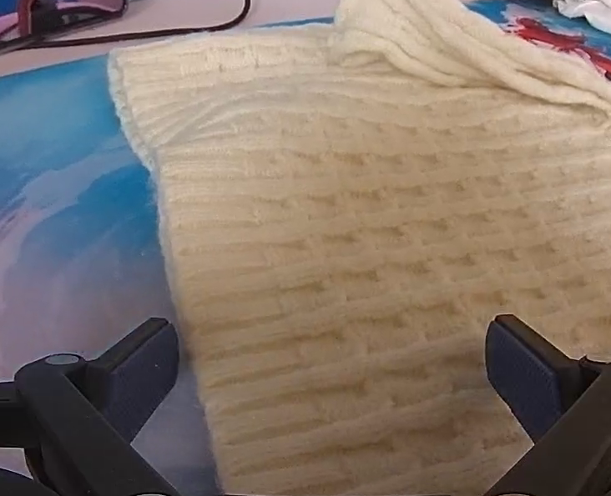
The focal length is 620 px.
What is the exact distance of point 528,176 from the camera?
235 mm

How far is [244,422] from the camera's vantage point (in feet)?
0.48

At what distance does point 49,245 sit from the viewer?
0.646 feet

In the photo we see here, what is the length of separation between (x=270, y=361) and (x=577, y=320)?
0.10 metres

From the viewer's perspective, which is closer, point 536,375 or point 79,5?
point 536,375

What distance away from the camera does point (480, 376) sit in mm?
159

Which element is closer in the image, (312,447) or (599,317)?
(312,447)

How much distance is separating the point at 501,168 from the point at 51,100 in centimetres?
20.1

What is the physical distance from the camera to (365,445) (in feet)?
0.47

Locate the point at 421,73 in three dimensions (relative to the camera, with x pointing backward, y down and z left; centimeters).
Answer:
(-27.1, -7.8, -5.3)

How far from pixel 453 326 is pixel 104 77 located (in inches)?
8.26

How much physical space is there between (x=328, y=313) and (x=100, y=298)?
7.0cm

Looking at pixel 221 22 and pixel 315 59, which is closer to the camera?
pixel 315 59

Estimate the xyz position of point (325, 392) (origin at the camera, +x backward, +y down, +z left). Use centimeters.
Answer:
(-15.2, 3.6, -0.5)

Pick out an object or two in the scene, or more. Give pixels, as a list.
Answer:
- cream cable-knit sweater [400, 203]

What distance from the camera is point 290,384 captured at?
6.04 inches

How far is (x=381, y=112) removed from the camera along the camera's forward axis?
24.6 cm

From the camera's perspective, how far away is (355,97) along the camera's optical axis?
25.1cm
